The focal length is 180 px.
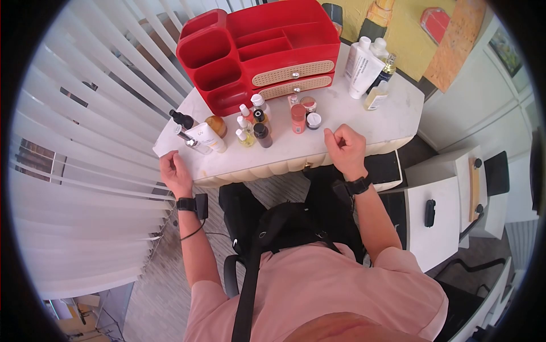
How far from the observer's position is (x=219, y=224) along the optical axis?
1.089 meters

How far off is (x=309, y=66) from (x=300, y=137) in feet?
0.589

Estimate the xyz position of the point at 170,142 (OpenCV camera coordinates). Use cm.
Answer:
(-33.6, -8.6, 46.8)

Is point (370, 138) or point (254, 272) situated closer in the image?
point (254, 272)

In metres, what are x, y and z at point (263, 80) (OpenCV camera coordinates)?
(-0.032, -0.204, 0.360)

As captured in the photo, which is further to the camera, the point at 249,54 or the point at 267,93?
the point at 267,93

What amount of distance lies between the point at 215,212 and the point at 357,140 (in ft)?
3.396

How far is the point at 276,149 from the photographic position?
438 mm

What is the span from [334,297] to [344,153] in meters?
0.290

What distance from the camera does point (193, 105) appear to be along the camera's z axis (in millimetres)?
486

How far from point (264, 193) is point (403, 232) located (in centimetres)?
84.8

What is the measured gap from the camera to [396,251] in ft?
0.994

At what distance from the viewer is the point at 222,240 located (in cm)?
107.3

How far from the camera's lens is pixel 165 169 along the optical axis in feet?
1.315

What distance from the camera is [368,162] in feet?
1.778

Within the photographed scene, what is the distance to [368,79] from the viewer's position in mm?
344

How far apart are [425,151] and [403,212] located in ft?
2.383

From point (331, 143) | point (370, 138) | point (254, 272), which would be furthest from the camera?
point (370, 138)

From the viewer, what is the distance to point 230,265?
51.2cm

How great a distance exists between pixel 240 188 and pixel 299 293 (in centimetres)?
48.6

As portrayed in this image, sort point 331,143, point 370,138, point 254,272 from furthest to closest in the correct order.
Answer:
point 370,138 → point 331,143 → point 254,272

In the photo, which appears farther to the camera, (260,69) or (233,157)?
(233,157)

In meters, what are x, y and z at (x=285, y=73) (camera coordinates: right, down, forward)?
(0.019, -0.219, 0.352)
